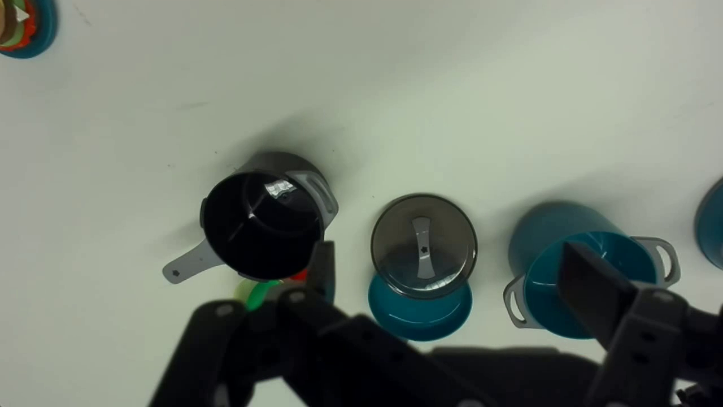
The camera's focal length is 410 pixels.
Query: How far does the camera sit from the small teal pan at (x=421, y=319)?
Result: 491 millimetres
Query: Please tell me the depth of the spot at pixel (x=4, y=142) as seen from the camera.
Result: 475 millimetres
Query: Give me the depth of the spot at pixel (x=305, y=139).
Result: 436 millimetres
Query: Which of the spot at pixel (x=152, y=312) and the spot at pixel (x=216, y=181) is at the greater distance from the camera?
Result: the spot at pixel (x=152, y=312)
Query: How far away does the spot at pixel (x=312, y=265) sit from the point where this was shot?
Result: 136 millimetres
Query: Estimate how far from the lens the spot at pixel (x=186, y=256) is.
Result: 414 millimetres
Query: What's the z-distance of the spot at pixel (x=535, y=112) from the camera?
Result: 402 millimetres
